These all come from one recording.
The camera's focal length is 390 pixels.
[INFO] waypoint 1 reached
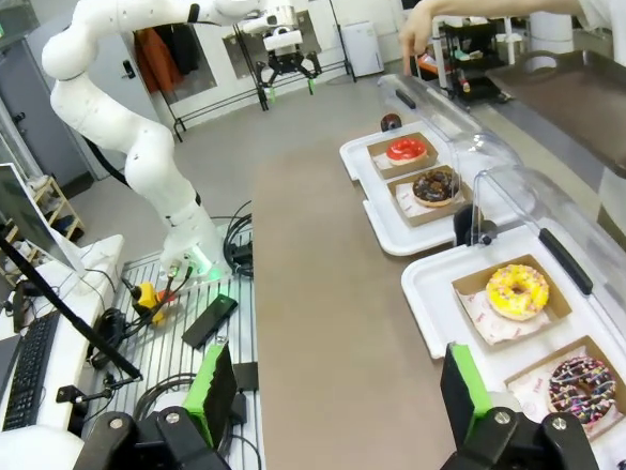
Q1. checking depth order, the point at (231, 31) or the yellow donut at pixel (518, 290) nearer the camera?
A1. Of the two, the point at (231, 31) and the yellow donut at pixel (518, 290), the one nearest the camera is the yellow donut at pixel (518, 290).

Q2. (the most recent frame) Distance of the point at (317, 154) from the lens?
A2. The estimated depth of the point at (317, 154) from the camera is 3 ft.

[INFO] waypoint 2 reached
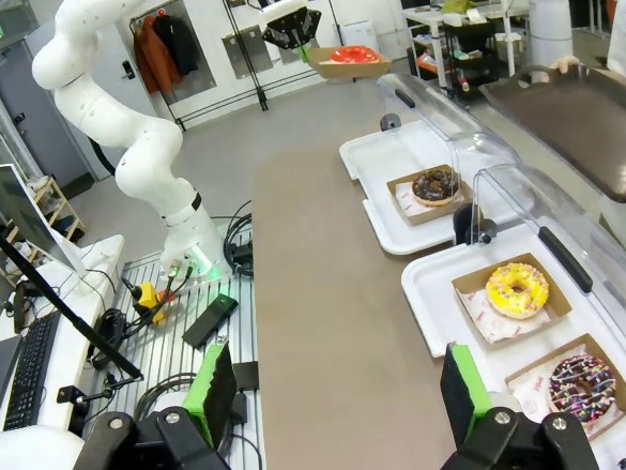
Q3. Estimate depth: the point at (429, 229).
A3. The z-distance from the camera to the point at (429, 229) is 2 ft.

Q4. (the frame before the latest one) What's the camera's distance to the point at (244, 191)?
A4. As far as I can tell, the point at (244, 191) is 9 ft from the camera.

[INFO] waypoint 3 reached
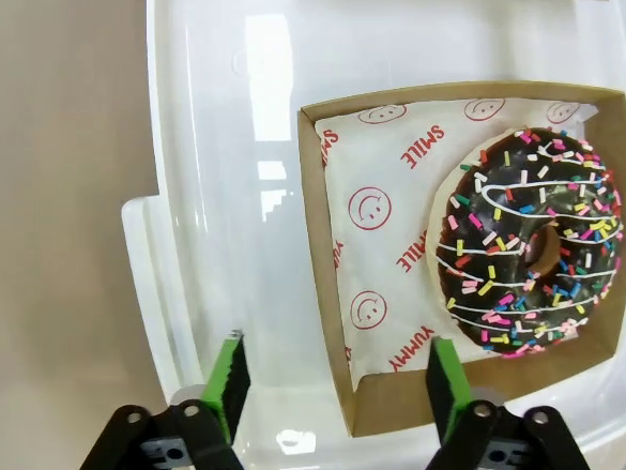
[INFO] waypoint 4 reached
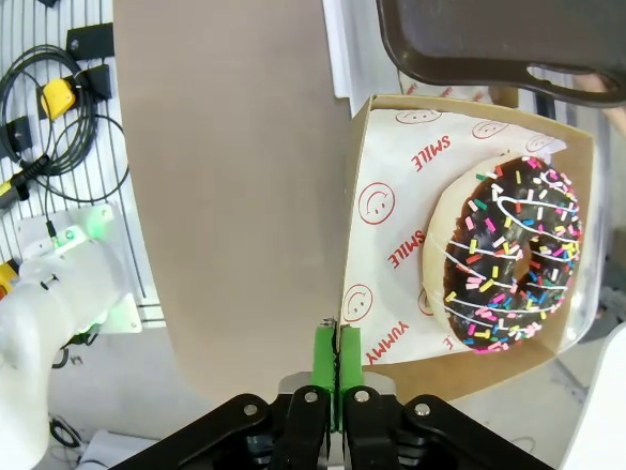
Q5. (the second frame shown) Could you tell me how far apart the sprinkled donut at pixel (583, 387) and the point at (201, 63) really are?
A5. In the real scene, the sprinkled donut at pixel (583, 387) and the point at (201, 63) are separated by 14 ft, point to point.

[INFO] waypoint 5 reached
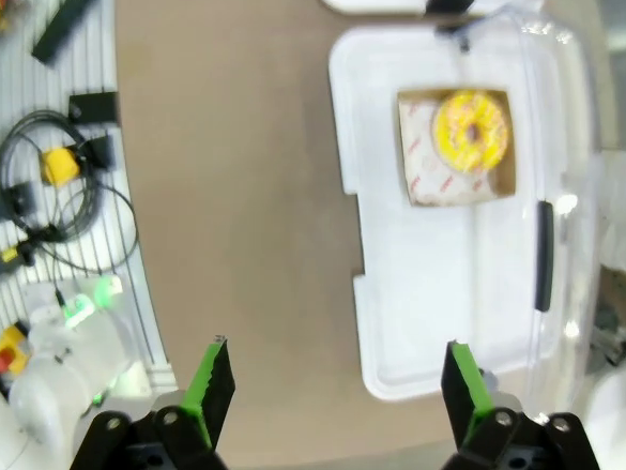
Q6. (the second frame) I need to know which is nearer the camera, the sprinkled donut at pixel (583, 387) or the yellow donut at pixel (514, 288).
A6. Measured from the camera, the closer of the sprinkled donut at pixel (583, 387) and the yellow donut at pixel (514, 288) is the sprinkled donut.

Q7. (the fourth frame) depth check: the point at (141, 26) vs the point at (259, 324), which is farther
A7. Comparing how far the point at (141, 26) and the point at (259, 324) are from the camera, the farther is the point at (259, 324).

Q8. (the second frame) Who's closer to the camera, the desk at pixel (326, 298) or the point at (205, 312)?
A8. Between the desk at pixel (326, 298) and the point at (205, 312), the one closer to the camera is the desk at pixel (326, 298).

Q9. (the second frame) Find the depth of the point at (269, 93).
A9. The camera is separated from the point at (269, 93) by 14 ft.

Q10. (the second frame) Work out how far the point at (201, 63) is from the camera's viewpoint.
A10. Measured from the camera, the point at (201, 63) is 13 ft away.

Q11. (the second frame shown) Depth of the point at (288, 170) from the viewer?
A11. Relative to the camera, the point at (288, 170) sits at a depth of 3 ft.

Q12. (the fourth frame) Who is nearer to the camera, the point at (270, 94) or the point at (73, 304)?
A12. Of the point at (270, 94) and the point at (73, 304), the camera is closer to the point at (270, 94).

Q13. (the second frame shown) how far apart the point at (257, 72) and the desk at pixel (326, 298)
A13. The segment joining the point at (257, 72) and the desk at pixel (326, 298) has a length of 13 ft.

